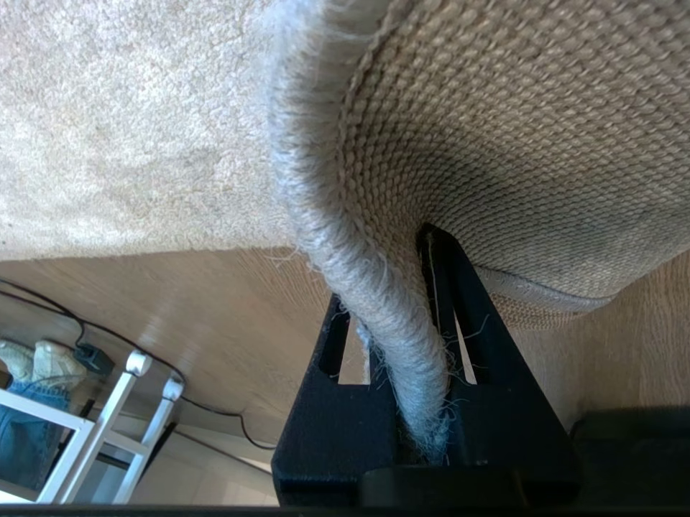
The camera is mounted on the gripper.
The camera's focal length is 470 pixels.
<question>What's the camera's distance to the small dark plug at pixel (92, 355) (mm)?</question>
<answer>1079 mm.</answer>
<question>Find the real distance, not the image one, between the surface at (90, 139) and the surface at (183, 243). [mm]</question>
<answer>137 mm.</answer>
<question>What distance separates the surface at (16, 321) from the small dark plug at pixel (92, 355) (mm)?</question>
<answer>179 mm.</answer>
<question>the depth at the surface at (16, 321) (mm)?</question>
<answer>1065 mm.</answer>
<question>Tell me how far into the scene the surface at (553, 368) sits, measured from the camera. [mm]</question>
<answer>491 mm.</answer>
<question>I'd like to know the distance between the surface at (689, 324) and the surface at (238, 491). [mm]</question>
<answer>2368 mm.</answer>
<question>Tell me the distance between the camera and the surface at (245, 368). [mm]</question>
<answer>848 mm.</answer>
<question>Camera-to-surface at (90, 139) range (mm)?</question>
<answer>369 mm.</answer>
